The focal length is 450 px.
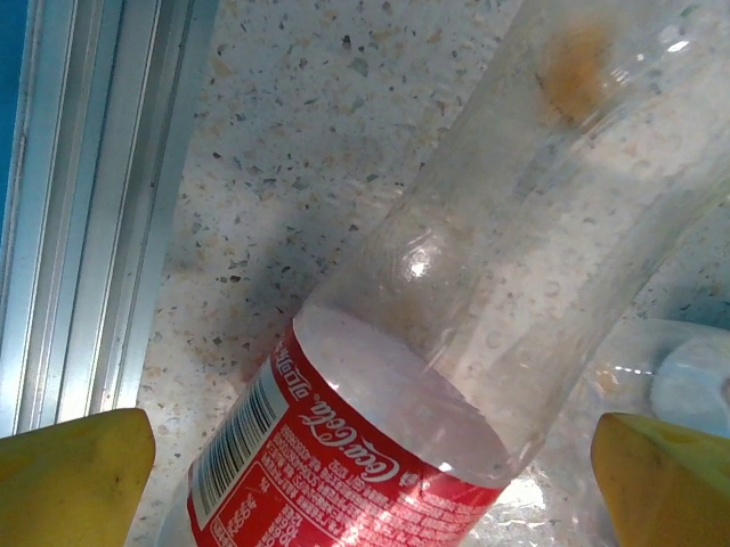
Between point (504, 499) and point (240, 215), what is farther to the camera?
point (504, 499)

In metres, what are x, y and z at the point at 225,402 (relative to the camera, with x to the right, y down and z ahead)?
(-0.044, 0.041, 0.138)

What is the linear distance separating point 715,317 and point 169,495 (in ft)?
0.619

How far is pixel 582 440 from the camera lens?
0.151 m

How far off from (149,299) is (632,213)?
155 mm

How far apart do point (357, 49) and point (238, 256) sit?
0.216 feet

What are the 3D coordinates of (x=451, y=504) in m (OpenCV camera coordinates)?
(0.018, 0.048, 0.092)

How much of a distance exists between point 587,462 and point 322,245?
4.69 inches

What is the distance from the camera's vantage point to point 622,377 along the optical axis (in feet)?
0.482

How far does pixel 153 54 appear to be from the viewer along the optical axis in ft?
0.406

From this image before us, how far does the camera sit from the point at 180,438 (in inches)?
5.51

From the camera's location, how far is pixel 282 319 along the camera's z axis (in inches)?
5.26

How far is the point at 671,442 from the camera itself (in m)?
0.075

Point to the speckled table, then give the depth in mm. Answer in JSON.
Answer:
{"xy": [286, 137], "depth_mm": 122}

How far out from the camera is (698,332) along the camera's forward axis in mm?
145

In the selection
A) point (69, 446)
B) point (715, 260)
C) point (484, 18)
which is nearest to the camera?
point (69, 446)

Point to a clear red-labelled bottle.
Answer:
[479,261]

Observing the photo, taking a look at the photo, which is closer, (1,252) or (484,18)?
(484,18)

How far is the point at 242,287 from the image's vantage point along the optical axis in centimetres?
13.0
